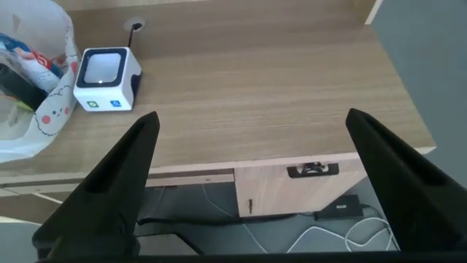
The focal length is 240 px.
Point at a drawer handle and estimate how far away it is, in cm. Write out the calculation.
Position in the image: (314, 170)
Edge pixels: (288, 172), (338, 167)
Apparent size = √((338 - 288)² + (172 - 167)²) = 50 px
True size ≈ 10.6 cm
Depth = focal length · true size / apparent size = 240 · 10.6 / 50 = 50.9 cm
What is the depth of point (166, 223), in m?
1.049
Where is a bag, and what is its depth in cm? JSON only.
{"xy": [36, 23], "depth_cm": 51.2}
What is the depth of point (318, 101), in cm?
48.5
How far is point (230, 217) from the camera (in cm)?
104.4
